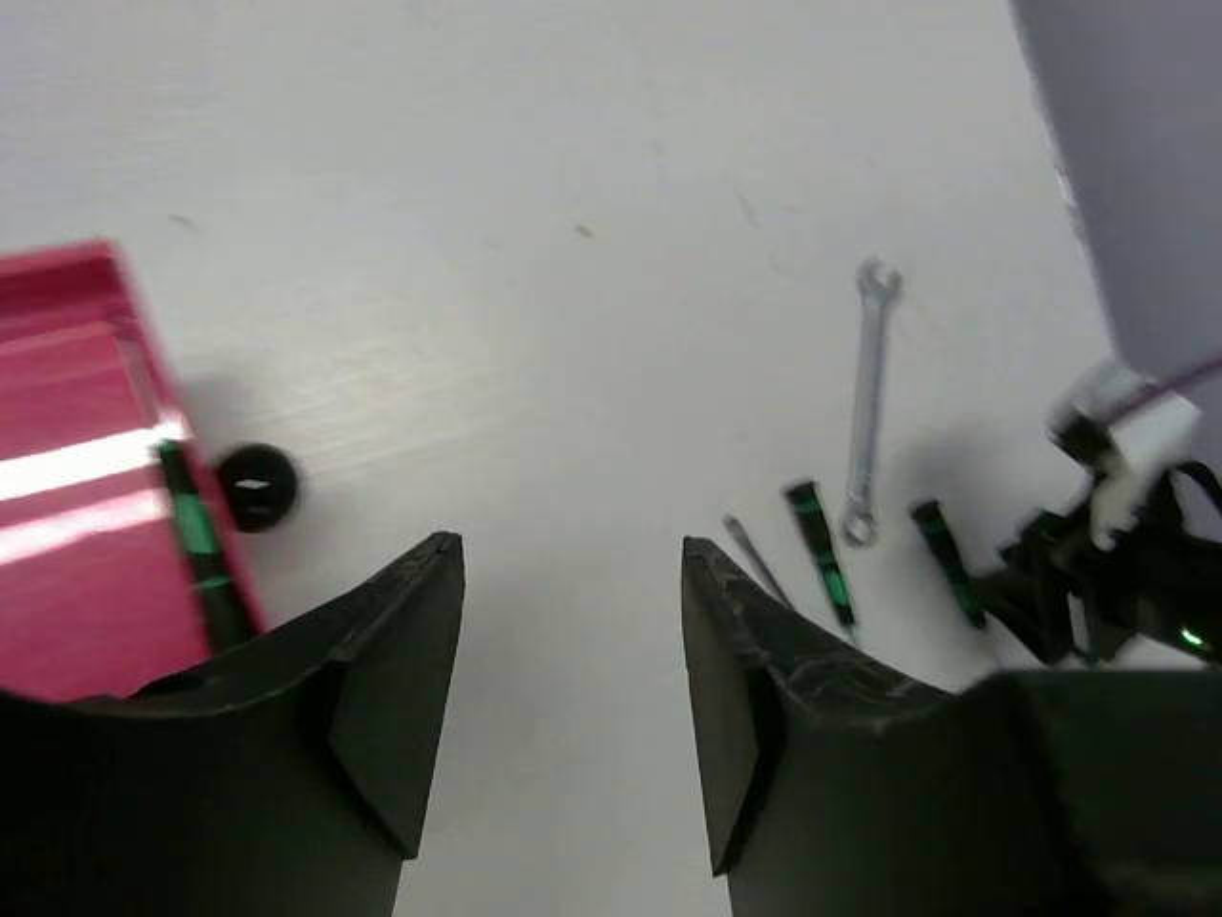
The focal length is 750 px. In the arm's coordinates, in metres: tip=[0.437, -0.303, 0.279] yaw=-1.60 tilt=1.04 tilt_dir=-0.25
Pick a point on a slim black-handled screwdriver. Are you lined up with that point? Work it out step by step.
Slim black-handled screwdriver: at (195, 545)
Going straight down, the gripper lands at: (417, 550)
Gap right in the image ≈ -0.086 m
Gap up in the image ≈ 0.001 m
Image right, in the arm's axes = (cos(yaw), sin(yaw)) = (cos(-1.60), sin(-1.60)) = (-0.029, -1.000)
Image up, in the arm's axes = (-sin(yaw), cos(yaw)) = (1.000, -0.029)
Move = gap right × image right + gap up × image up = -0.086 × (-0.029, -1.000) + 0.001 × (1.000, -0.029) = (0.003, 0.086) m
Goal = tip + move = (0.437, -0.303) + (0.003, 0.086) = (0.440, -0.217) m
Distance to move = √(0.003² + 0.086²) = 0.086 m
Lined up (within 0.02 m)? 0.086 ≥ 0.02, so no
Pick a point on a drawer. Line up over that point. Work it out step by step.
Drawer: at (77, 516)
Going straight down, the gripper lands at: (417, 550)
Gap right in the image ≈ -0.121 m
Gap up in the image ≈ 0.010 m
Image right, in the arm's axes = (cos(yaw), sin(yaw)) = (cos(-1.60), sin(-1.60)) = (-0.029, -1.000)
Image up, in the arm's axes = (-sin(yaw), cos(yaw)) = (1.000, -0.029)
Move = gap right × image right + gap up × image up = -0.121 × (-0.029, -1.000) + 0.010 × (1.000, -0.029) = (0.014, 0.121) m
Goal = tip + move = (0.437, -0.303) + (0.014, 0.121) = (0.451, -0.182) m
Distance to move = √(0.014² + 0.121²) = 0.122 m
Lined up before the move (within 0.02 m)? 0.122 ≥ 0.02, so no
